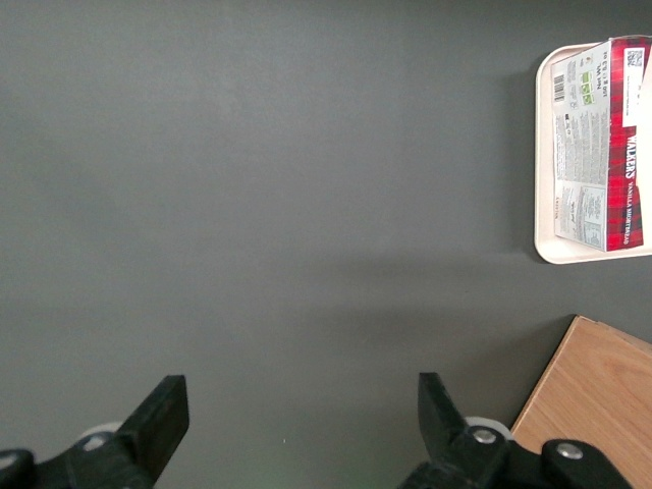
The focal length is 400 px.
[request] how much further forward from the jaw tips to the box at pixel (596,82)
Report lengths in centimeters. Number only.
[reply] 26.4
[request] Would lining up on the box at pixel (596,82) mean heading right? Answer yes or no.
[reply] Yes
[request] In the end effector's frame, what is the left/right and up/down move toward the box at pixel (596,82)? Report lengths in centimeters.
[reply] right 28.3, up 18.0
